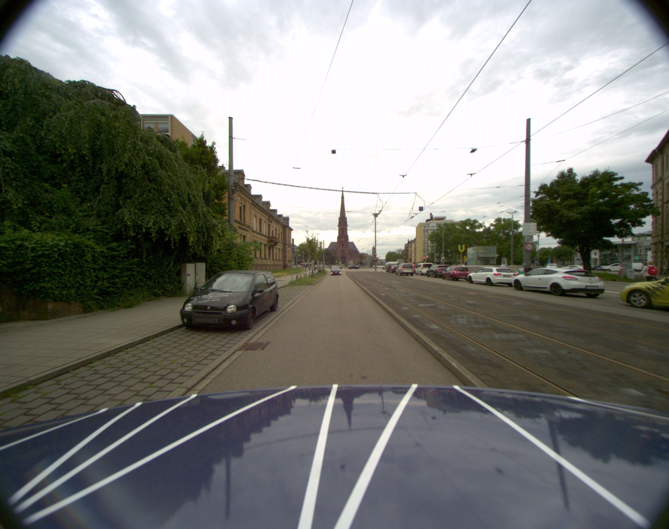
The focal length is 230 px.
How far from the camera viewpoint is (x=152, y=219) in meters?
7.92

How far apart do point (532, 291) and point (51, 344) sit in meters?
20.2

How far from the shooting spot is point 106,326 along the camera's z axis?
580 centimetres

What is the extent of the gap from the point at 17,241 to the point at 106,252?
5.67 ft

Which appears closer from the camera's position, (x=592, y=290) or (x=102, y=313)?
(x=102, y=313)

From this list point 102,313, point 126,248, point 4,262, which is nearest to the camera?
point 4,262

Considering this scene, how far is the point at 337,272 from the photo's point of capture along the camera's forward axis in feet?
121

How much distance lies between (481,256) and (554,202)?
13.3 m

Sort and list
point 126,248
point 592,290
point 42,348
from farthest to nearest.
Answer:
point 592,290, point 126,248, point 42,348

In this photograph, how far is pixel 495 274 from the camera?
16.9 m

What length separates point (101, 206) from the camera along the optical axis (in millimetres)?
7334

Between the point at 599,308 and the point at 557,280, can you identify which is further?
the point at 557,280

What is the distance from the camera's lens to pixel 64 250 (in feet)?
18.9

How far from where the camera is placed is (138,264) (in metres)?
8.08

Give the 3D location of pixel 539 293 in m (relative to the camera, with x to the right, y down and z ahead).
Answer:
(11.61, 1.51, 13.37)

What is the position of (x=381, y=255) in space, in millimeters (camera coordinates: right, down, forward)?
(11412, -2991, 58178)

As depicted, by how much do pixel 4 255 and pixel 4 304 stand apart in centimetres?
113

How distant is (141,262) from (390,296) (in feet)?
33.2

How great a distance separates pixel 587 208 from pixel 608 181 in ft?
17.0

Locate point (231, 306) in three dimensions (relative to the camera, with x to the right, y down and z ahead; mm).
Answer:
(-2409, 901, 5432)

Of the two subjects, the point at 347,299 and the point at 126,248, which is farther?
the point at 347,299

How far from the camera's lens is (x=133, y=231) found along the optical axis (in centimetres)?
752

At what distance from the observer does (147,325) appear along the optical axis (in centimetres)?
601
